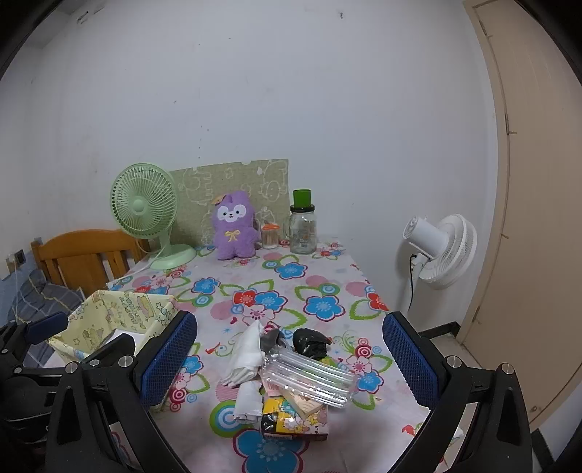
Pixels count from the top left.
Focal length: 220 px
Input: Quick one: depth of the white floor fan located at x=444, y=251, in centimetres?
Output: 63.2 centimetres
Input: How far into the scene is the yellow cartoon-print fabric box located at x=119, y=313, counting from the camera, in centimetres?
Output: 31.3 centimetres
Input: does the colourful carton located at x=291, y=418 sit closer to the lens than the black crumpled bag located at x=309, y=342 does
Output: Yes
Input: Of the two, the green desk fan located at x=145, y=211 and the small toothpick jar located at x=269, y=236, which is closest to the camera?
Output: The green desk fan
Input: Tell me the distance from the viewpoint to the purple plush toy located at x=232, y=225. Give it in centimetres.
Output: 64.9 centimetres
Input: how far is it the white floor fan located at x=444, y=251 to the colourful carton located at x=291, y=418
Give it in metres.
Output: 0.707 metres
